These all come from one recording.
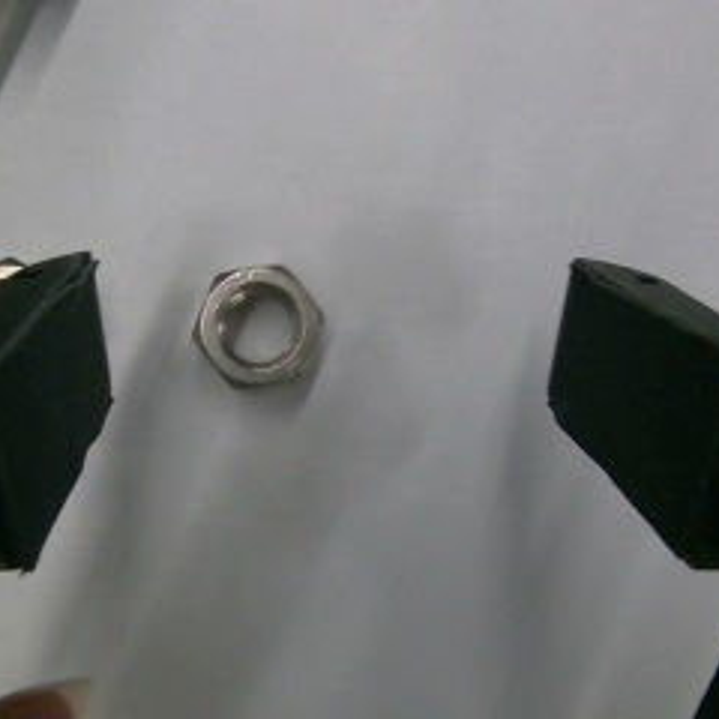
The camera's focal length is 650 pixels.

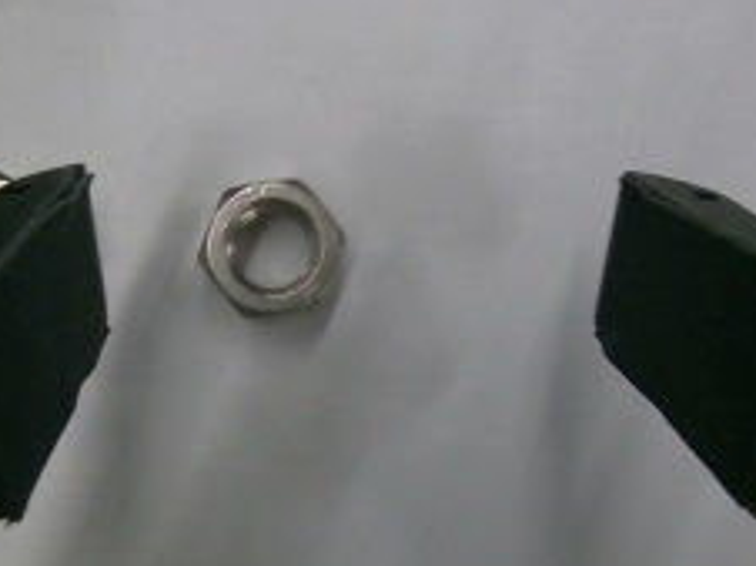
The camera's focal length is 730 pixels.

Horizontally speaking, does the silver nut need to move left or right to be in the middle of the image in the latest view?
Right
